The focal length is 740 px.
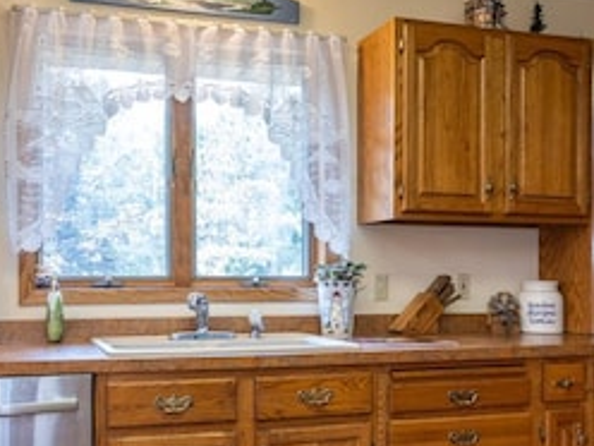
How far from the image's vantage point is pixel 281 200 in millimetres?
3073

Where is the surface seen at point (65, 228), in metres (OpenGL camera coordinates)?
(-0.88, -0.02, -2.73)

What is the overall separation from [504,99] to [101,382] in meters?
1.95

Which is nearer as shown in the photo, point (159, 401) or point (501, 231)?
point (159, 401)

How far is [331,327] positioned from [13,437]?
1333 mm

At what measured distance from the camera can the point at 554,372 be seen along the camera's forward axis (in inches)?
108

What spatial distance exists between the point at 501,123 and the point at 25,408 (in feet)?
6.94

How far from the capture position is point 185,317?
2.84 m

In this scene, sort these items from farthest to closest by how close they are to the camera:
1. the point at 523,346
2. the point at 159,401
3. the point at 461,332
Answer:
the point at 461,332 → the point at 523,346 → the point at 159,401

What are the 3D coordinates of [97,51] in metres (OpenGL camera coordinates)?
(-0.75, 0.63, -2.76)

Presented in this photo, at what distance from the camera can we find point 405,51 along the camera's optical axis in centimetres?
295

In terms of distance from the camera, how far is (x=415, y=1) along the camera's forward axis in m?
3.37

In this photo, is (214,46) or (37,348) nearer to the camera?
(37,348)

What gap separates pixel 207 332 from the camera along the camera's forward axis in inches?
107

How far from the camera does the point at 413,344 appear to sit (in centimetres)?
267

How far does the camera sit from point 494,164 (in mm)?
3076

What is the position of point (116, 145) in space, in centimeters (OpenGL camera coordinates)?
(-70, 29, -282)

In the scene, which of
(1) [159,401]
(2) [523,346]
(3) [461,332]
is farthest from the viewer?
(3) [461,332]

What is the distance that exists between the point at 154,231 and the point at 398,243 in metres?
1.06

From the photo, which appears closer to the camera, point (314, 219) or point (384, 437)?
point (384, 437)

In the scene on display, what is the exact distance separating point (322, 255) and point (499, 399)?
0.90 metres

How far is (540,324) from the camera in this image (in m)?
3.29

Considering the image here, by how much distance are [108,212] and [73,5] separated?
78 centimetres
